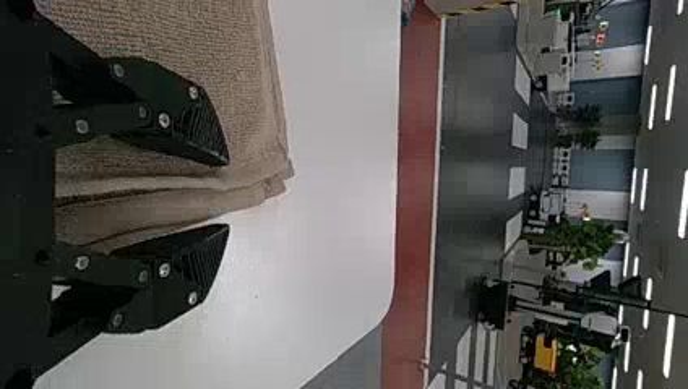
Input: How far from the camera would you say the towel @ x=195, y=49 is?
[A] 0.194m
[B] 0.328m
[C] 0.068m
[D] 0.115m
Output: [A]
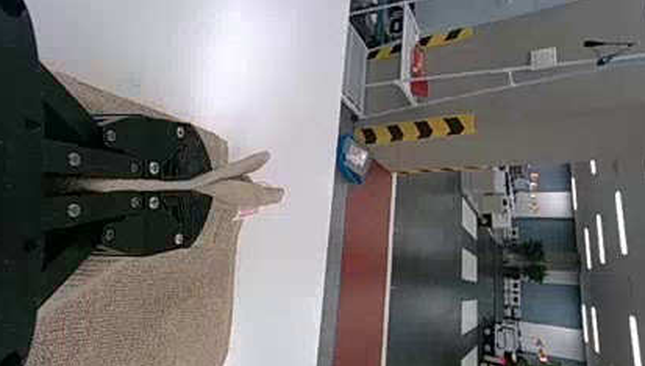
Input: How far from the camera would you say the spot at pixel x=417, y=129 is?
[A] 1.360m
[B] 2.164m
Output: [B]
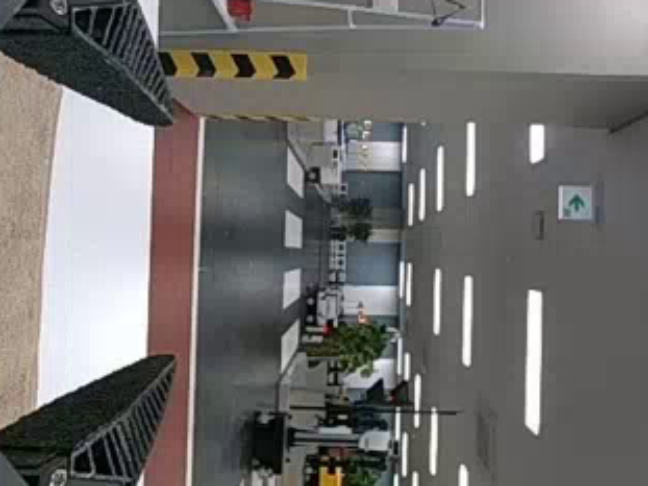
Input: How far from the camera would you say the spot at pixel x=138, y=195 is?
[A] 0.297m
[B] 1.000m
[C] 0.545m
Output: [C]
